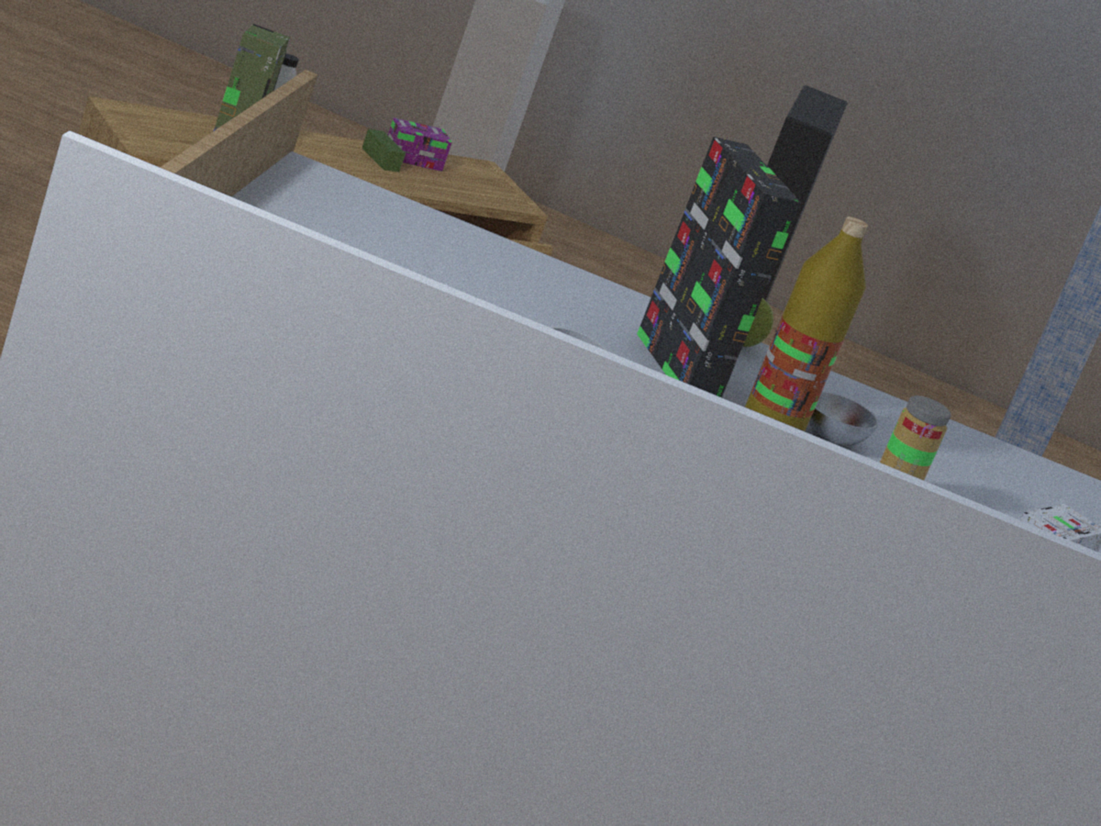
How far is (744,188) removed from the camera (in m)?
3.295

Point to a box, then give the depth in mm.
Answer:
[717, 267], 3328 mm

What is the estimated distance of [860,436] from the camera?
3.370 metres

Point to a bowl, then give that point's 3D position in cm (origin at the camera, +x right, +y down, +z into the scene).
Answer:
(841,420), at (40.3, 1.1, 344.5)

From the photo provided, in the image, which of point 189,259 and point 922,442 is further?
point 922,442

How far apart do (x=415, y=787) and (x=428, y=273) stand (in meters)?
0.860

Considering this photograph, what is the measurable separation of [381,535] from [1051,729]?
2.495 ft

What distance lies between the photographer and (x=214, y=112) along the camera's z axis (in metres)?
6.501

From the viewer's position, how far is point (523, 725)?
2810mm

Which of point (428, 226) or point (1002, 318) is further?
point (1002, 318)

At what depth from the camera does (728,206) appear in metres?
3.330

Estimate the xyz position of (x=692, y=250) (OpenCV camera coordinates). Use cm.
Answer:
(19.4, -22.3, 340.5)

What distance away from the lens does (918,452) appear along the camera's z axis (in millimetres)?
3259

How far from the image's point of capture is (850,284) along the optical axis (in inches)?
128.08

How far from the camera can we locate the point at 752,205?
3.267 meters

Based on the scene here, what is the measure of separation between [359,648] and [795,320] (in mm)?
809

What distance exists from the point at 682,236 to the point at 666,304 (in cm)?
9.6

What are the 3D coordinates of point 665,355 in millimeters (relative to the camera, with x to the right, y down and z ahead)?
(158, -79, 3427)

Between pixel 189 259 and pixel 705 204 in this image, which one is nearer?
pixel 189 259
